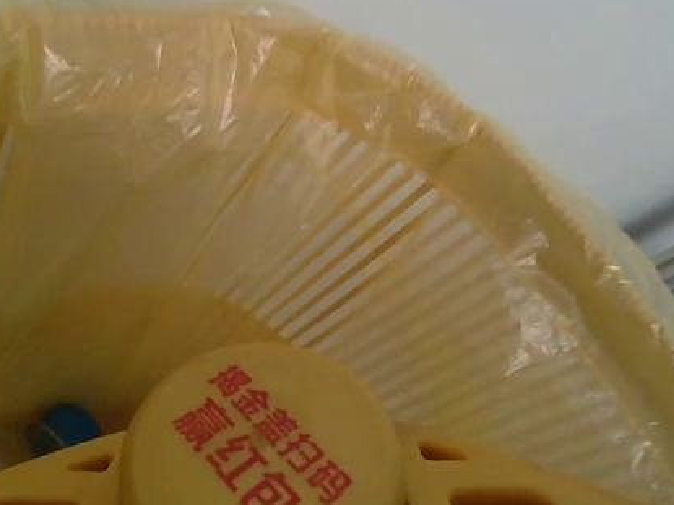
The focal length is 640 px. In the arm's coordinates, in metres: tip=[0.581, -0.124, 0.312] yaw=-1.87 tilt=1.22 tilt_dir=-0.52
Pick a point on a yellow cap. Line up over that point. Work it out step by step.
Yellow cap: at (262, 486)
Where the gripper would land: (263, 452)
Error right in the image ≈ -0.016 m
Error up in the image ≈ -0.014 m
Image right, in the arm's axes = (cos(yaw), sin(yaw)) = (cos(-1.87), sin(-1.87)) = (-0.295, -0.956)
Image up, in the arm's axes = (-sin(yaw), cos(yaw)) = (0.956, -0.295)
Move = error right × image right + error up × image up = -0.016 × (-0.295, -0.956) + (-0.014) × (0.956, -0.295) = (-0.009, 0.019) m
New position = tip + move = (0.581, -0.124) + (-0.009, 0.019) = (0.572, -0.105) m
Length of the move = √((-0.009)² + 0.019²) = 0.021 m
Lined up before moving (within 0.02 m)? 0.021 ≥ 0.02, so no
